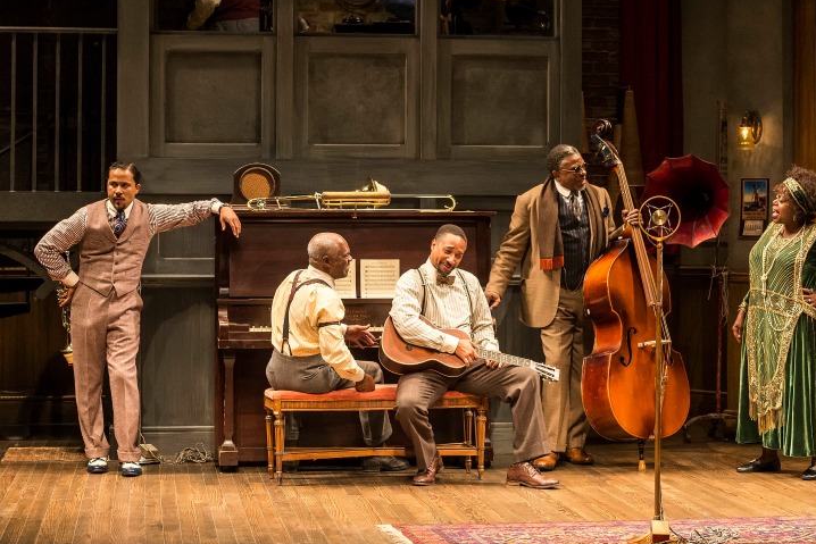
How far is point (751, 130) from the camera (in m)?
8.883
